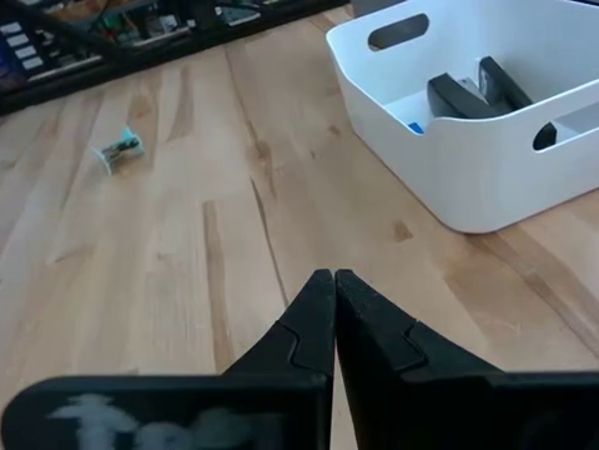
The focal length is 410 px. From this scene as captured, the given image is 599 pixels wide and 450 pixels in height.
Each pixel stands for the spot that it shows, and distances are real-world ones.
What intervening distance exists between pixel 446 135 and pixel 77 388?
7.83 inches

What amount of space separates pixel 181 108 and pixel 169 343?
33.4 centimetres

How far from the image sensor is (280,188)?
1.053ft

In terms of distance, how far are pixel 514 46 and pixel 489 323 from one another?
22.9 cm

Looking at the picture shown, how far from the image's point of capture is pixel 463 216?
23.1 cm

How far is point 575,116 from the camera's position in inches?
10.98

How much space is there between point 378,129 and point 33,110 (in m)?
0.581

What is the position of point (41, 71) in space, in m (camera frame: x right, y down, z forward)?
(-0.411, -0.244, 0.644)

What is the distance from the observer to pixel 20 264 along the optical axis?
0.326m

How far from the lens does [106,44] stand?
2.074ft

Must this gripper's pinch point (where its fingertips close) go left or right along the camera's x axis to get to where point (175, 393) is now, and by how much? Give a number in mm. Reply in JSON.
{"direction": "left", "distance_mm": 22}

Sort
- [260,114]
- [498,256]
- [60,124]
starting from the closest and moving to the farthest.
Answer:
1. [498,256]
2. [260,114]
3. [60,124]

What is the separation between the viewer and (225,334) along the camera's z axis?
23.1 cm

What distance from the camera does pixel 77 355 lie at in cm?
24.4

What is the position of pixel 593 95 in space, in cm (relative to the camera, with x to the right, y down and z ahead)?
(13.6, -6.0, 18.5)

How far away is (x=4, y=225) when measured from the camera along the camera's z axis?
378 millimetres

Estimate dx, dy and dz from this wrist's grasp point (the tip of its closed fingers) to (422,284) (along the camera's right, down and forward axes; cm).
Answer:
(5.7, 1.4, 11.6)

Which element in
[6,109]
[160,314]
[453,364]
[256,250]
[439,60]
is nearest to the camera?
[453,364]

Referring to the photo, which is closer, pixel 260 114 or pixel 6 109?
pixel 260 114

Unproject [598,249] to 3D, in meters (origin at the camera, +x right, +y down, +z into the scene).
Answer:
(0.160, 0.013, 0.214)

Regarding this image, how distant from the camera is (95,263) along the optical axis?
305 mm

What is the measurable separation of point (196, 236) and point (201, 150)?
0.413 feet

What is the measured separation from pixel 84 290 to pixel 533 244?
292 millimetres

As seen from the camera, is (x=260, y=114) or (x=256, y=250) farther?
(x=260, y=114)

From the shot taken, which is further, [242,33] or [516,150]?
[242,33]

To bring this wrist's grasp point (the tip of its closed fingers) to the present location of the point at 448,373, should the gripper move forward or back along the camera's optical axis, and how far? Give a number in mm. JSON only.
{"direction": "back", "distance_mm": 51}

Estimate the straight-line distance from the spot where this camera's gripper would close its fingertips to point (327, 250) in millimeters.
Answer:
151
